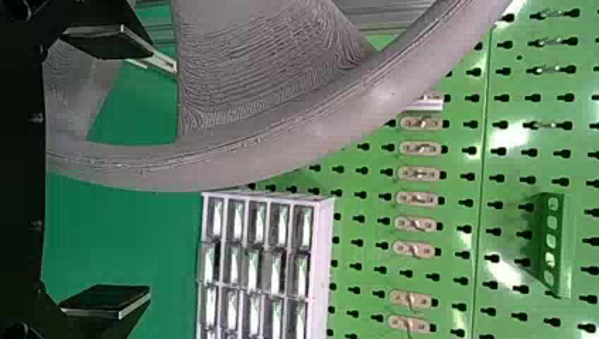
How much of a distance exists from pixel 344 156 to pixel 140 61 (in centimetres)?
40.5

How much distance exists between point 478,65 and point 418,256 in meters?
0.383

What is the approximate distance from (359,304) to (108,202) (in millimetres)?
498

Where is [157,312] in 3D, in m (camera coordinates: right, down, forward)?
(-0.227, 0.223, 0.479)

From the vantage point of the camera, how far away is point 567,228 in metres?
0.468

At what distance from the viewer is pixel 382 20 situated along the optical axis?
21.3 cm

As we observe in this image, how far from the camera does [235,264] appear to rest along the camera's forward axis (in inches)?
21.07

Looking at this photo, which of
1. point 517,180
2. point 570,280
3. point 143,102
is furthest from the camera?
point 517,180

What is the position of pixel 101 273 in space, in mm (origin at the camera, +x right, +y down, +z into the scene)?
(-253, 128, 382)

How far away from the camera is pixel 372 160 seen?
24.72 inches

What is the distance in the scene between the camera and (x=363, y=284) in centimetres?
62.7

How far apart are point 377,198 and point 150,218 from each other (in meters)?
0.418

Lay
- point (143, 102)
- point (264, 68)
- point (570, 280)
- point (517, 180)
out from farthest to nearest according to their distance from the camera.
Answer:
1. point (517, 180)
2. point (570, 280)
3. point (143, 102)
4. point (264, 68)

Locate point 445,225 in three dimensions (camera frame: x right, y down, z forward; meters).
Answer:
(0.279, 0.102, 0.586)

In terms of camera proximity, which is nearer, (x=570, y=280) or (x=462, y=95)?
(x=570, y=280)

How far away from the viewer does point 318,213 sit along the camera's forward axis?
0.512m

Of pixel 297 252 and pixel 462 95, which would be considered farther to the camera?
pixel 462 95

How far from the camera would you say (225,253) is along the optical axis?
21.51 inches

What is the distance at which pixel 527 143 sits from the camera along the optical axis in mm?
549

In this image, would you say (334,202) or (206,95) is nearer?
(206,95)

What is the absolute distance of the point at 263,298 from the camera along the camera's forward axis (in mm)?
523

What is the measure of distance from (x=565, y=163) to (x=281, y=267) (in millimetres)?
529

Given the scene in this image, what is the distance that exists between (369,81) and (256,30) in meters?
0.053
